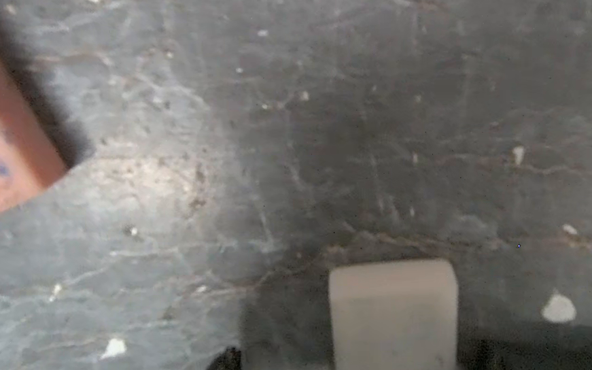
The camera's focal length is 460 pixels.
**Question:** Estimate depth: the spot at [199, 22]. [millimeters] A rough figure will do. Tell me briefly.
**Answer:** Measured from the camera, the spot at [199, 22] is 83 mm away.

**Question:** The spot at [261, 246]: less than 70 mm from camera?
**Answer:** no

**Question:** What distance is the spot at [100, 158] from the camera at? [millimeters] A rough figure will do. Tell me briefly.
**Answer:** Seen from the camera, the spot at [100, 158] lies at a depth of 95 mm.

**Question:** What's the depth of the spot at [360, 118] in this frame? [millimeters] A rough figure will do. Tell me briefly.
**Answer:** The range from the camera to the spot at [360, 118] is 87 mm.

**Question:** How far back from the lens is the spot at [202, 310]? [millimeters] A rough figure will do. Tell me briefly.
**Answer:** The z-distance from the camera to the spot at [202, 310] is 107 mm.

**Question:** What distance separates the spot at [105, 54] from the camera? [millimeters] A rough figure will do. Tell me briefly.
**Answer:** The spot at [105, 54] is at a depth of 87 mm.

**Question:** What is the Euclidean distance between the spot at [202, 310] and the spot at [261, 246]? [millimeters] A rough figure will do. Tell me briefly.
**Answer:** Between the spot at [202, 310] and the spot at [261, 246], the distance is 19 mm.

**Question:** What depth does the camera see the spot at [239, 15] at? [millimeters] A rough figure will do. Tell me briefly.
**Answer:** The spot at [239, 15] sits 82 mm from the camera.

